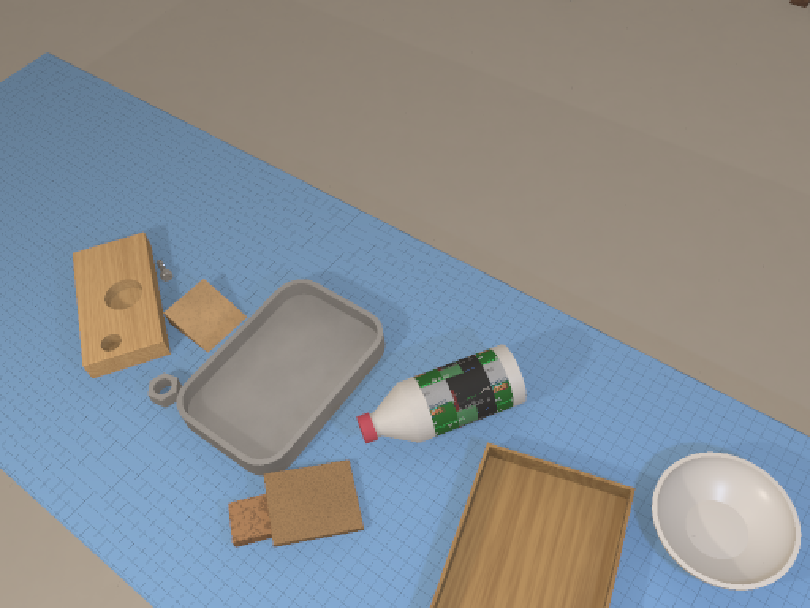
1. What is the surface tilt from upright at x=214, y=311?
~72°.
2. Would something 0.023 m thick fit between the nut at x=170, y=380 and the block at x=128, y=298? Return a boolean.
True
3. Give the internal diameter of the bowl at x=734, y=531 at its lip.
~0.122 m.
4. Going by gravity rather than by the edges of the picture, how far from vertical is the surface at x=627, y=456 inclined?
~90°.
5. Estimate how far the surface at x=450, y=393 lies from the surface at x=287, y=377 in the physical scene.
~0.204 m.
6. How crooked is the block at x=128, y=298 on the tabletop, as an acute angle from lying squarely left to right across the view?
~71°.
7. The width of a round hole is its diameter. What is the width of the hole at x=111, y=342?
~0.024 m.
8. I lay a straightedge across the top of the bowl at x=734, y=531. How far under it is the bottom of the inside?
~0.031 m.
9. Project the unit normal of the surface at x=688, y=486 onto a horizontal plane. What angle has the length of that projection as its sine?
~34°.
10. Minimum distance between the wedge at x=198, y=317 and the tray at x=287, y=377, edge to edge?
~0.022 m.
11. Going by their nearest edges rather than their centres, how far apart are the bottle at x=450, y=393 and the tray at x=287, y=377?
~0.039 m.
